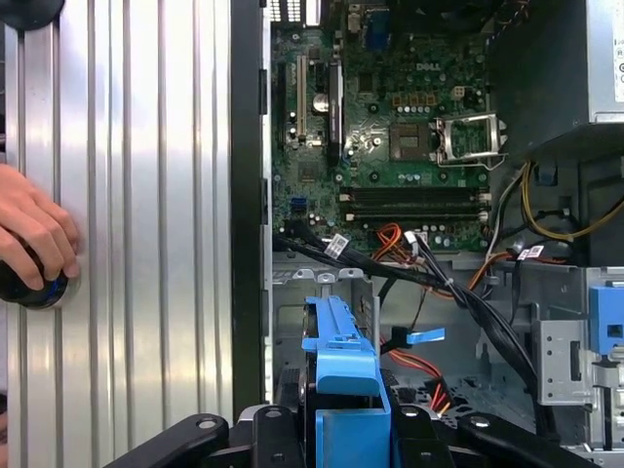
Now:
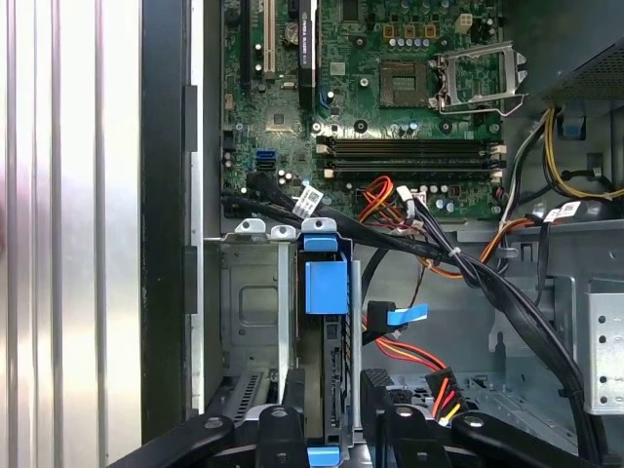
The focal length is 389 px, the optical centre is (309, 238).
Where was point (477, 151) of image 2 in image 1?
[468, 197]
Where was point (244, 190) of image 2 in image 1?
[282, 230]
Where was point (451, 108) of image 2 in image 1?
[448, 162]
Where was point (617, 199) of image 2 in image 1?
[578, 239]
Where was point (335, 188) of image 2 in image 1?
[354, 227]
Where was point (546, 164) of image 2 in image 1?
[523, 208]
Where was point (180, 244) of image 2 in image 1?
[258, 289]
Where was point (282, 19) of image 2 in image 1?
[310, 90]
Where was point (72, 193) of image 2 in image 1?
[140, 229]
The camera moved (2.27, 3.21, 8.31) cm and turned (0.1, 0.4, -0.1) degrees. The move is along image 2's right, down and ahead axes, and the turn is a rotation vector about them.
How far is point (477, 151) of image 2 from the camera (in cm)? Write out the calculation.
Same point in image 1: (468, 197)
Lens distortion: small
Without the rotation = (468, 197) rotated by (-0.1, -0.4, 0.1) degrees = (465, 198)
Disparity in y = 198 - 151 = 47 px
Pixels from centre = 198 - 238 = -40 px
Depth = (focal length * move down - pixels from centre * move ahead) / disparity = (389 * 3.21 - (-40) * 8.31) / 47 = (1248.69 - (-332.4)) / 47 = 1581.09 / 47 = 33.6 cm
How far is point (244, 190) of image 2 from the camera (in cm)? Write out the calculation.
Same point in image 1: (282, 230)
Lens distortion: small
Without the rotation = (282, 230) rotated by (-0.1, -0.4, 0.1) degrees = (279, 231)
Disparity in y = 231 - 190 = 41 px
Pixels from centre = 231 - 238 = -7 px
Depth = (focal length * move down - pixels from centre * move ahead) / disparity = (389 * 3.21 - (-7) * 8.31) / 41 = (1248.69 - (-58.17)) / 41 = 1306.86 / 41 = 31.9 cm
